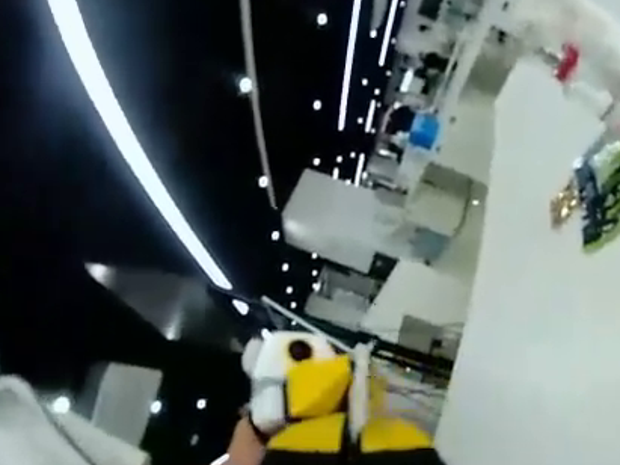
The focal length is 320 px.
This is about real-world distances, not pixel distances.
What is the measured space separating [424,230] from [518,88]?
3.97 m

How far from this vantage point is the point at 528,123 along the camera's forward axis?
53.9cm

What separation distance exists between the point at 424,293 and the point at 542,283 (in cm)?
180.7

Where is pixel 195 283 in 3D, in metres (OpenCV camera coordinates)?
(-0.248, 0.101, 0.642)

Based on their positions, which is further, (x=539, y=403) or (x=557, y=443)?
(x=539, y=403)

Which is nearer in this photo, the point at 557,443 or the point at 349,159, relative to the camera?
the point at 557,443

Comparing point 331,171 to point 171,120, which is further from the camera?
point 331,171

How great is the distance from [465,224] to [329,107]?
3.00 metres

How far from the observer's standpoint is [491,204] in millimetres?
661

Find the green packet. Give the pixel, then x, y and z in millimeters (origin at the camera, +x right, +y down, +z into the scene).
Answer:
(617, 194), at (309, -55, 207)

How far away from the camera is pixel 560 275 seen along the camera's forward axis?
28.8cm

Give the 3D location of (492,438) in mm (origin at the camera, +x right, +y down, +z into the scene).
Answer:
(220, 250, 278)

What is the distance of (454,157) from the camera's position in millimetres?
2729

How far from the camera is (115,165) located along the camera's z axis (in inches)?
84.41

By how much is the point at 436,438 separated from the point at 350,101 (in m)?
5.36

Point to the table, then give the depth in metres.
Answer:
[592,415], 0.146 metres

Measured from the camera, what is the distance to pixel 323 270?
5.32 meters

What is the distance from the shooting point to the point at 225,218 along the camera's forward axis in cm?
391.8

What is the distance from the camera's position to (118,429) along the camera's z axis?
2150 millimetres
